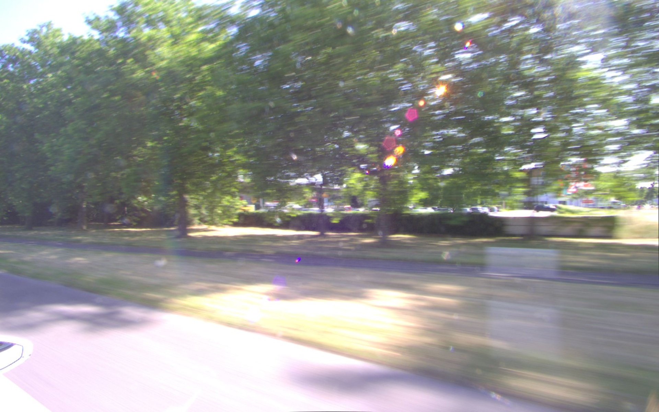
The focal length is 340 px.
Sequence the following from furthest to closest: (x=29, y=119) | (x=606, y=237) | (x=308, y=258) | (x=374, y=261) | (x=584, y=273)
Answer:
(x=29, y=119)
(x=606, y=237)
(x=308, y=258)
(x=374, y=261)
(x=584, y=273)

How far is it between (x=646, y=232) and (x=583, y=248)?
8.00 m

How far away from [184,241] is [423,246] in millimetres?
13417

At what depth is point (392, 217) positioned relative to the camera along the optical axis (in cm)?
2708

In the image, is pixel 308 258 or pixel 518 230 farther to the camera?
pixel 518 230

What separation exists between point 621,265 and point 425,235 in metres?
14.7

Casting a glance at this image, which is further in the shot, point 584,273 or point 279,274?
point 584,273

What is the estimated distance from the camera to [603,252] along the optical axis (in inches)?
552

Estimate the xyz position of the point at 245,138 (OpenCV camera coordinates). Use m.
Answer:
(-3.05, -2.58, 12.20)

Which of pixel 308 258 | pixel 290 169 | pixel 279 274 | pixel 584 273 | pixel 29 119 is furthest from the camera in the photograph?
pixel 29 119

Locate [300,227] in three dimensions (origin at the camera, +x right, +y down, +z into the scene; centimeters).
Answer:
(-309, 158, 3555)

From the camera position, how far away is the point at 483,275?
28.4 ft

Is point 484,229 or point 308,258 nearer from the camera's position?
point 308,258

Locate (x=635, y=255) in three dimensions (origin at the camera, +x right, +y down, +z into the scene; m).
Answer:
(11.79, 1.62, 12.99)

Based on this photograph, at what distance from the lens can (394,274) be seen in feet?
26.5

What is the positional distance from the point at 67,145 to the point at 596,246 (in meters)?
28.4

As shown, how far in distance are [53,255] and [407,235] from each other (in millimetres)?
20527

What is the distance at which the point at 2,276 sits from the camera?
28.1ft

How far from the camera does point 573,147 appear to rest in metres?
16.9

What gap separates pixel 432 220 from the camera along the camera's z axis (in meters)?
24.6

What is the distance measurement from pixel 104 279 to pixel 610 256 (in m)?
16.3

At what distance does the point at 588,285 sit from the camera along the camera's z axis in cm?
673

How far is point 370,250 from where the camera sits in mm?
14387
